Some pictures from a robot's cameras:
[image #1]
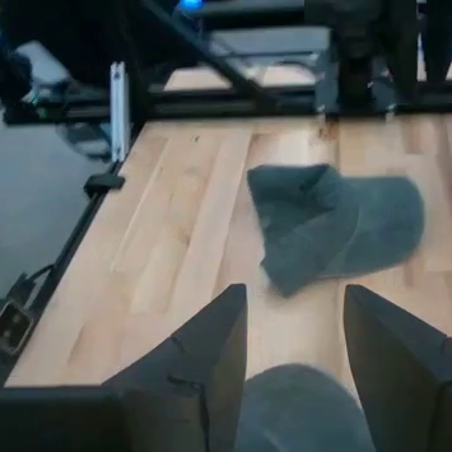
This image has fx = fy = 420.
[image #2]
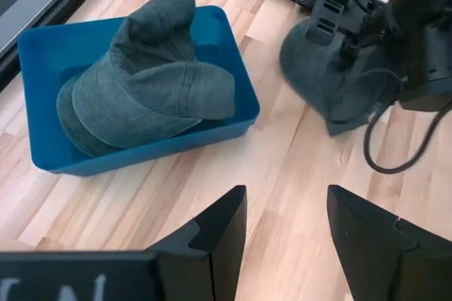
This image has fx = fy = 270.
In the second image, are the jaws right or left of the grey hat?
right
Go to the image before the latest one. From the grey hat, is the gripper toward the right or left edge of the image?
left
